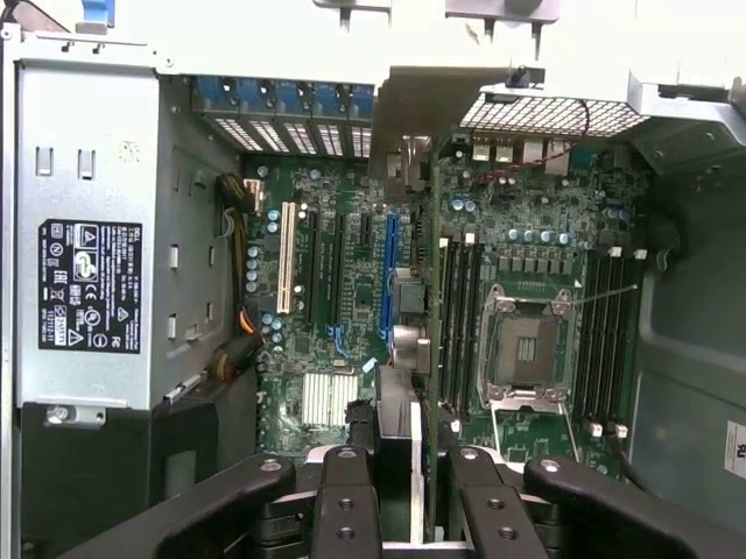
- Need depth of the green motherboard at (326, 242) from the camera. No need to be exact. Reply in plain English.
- I'd estimate 0.37 m.
